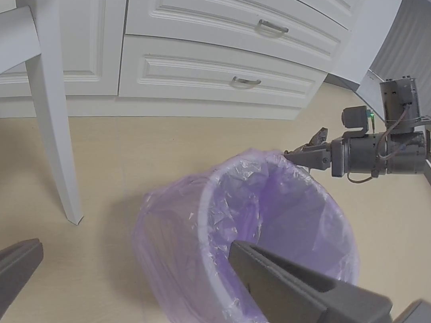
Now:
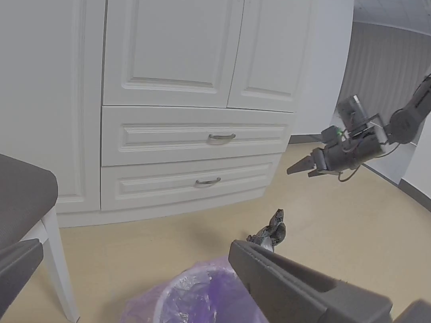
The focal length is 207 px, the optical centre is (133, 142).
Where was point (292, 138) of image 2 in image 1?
[330, 77]
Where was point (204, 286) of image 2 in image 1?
[261, 180]
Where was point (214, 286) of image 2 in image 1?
[269, 184]
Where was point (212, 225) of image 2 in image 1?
[242, 135]
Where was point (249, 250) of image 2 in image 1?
on the gripper
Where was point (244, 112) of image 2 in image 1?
[301, 6]
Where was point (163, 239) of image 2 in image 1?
[188, 139]
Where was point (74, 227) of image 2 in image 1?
[84, 116]
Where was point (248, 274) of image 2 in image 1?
on the gripper
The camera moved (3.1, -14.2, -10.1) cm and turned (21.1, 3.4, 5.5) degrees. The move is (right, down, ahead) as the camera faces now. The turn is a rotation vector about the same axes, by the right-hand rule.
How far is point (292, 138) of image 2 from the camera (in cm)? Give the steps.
Same point in image 1: (330, 77)
Lens distortion: too large to triangulate
Depth ~ 165.6 cm
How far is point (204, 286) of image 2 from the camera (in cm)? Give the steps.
Same point in image 1: (261, 180)
Lens distortion: too large to triangulate
Depth ~ 32.4 cm
